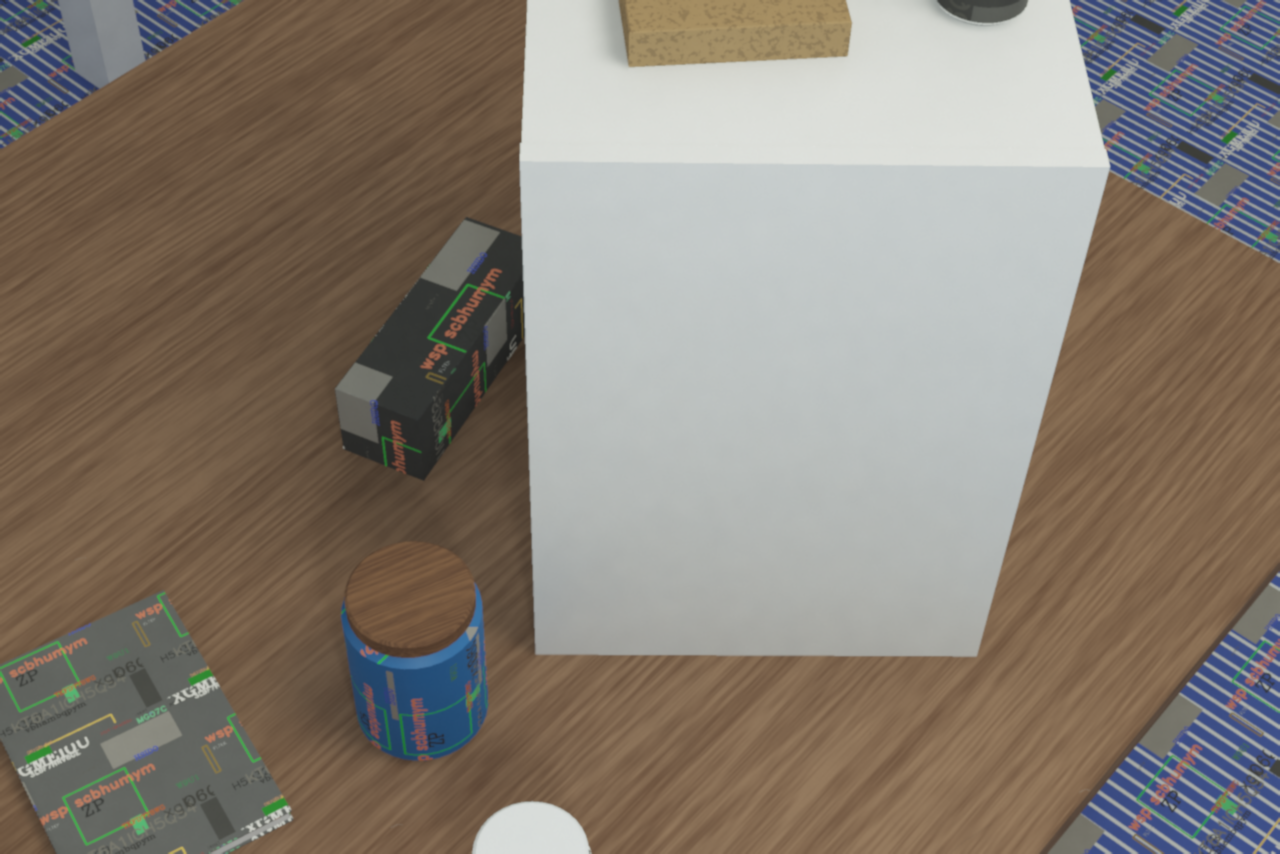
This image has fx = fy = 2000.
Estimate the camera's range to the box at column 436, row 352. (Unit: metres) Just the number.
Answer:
1.45
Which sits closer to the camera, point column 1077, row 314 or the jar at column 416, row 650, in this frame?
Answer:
jar at column 416, row 650
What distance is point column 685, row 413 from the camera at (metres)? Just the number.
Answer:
1.18
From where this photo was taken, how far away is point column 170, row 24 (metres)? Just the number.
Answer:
2.87
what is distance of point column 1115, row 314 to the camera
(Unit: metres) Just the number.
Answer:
1.59
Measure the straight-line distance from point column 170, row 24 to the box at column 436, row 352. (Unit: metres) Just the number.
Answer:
1.60
